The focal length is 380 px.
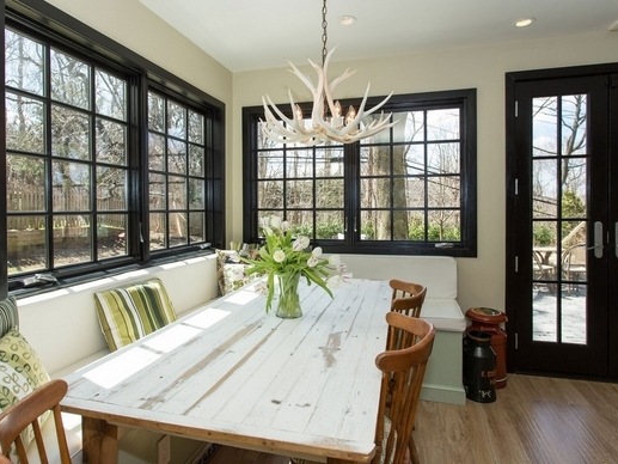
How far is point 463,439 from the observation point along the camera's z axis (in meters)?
2.30

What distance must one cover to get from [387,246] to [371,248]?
6.2 inches

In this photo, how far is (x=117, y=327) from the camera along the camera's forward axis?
87.1 inches

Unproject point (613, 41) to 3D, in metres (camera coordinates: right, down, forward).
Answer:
(2.41, -1.51, 3.01)

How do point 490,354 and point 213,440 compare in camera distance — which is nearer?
point 213,440

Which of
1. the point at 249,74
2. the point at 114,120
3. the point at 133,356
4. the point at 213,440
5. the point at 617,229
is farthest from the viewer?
the point at 249,74

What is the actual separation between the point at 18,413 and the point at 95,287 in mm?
1442

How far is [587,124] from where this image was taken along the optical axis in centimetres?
309

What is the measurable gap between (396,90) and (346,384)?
9.67 ft

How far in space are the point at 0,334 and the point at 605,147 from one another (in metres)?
4.06

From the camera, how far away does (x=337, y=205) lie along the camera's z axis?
375 cm

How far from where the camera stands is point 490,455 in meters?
2.14

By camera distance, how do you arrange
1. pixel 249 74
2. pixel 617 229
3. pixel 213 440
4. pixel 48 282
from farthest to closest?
1. pixel 249 74
2. pixel 617 229
3. pixel 48 282
4. pixel 213 440

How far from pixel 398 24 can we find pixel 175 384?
2869 mm

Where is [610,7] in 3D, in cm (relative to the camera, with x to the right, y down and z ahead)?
(209, -155, 264)

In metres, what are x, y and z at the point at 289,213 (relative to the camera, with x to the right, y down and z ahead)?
(-0.19, -0.19, 3.89)

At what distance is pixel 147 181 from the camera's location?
2773 mm

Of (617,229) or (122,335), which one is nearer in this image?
(122,335)

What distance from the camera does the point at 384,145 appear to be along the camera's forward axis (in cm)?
360

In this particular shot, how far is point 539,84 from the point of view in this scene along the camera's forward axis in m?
3.18

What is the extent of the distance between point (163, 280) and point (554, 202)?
3.18m

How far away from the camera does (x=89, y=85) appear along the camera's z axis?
94.1 inches

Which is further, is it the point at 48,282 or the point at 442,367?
the point at 442,367
